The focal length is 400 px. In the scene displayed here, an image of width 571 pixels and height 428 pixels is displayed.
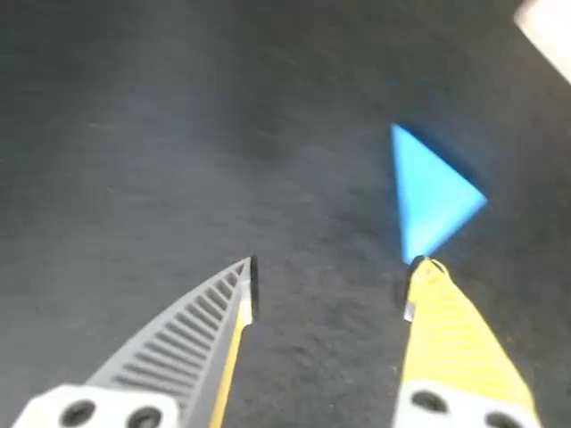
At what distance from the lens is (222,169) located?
14.7cm

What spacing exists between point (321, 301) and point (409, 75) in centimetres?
8.8

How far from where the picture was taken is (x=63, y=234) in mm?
168

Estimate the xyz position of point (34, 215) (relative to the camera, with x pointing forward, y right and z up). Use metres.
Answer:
(0.167, -0.099, -0.003)

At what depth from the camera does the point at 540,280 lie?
0.473 feet

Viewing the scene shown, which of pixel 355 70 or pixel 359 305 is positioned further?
pixel 359 305

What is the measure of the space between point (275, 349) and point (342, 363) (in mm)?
28

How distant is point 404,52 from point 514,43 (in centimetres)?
3.1

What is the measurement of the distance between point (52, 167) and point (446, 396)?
152mm

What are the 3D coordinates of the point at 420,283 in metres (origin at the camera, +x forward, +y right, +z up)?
(0.113, 0.040, -0.021)

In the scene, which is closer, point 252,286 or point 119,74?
point 252,286

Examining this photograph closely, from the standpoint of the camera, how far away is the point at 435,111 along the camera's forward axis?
130 millimetres

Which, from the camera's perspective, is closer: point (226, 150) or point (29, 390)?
point (226, 150)

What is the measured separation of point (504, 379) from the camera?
8.0cm

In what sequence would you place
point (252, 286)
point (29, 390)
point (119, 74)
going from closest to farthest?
point (252, 286) < point (119, 74) < point (29, 390)

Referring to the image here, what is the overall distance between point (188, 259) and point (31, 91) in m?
0.084

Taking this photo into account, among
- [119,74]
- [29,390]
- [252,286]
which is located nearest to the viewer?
[252,286]

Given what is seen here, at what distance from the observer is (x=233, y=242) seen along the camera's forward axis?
0.516ft

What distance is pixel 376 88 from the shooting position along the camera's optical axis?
130 millimetres

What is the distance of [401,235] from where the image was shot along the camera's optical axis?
14.6 centimetres

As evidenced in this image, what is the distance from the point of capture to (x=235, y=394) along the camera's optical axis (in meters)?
0.183

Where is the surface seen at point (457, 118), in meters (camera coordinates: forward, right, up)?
(0.130, 0.058, 0.029)

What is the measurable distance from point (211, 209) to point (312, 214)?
0.126ft
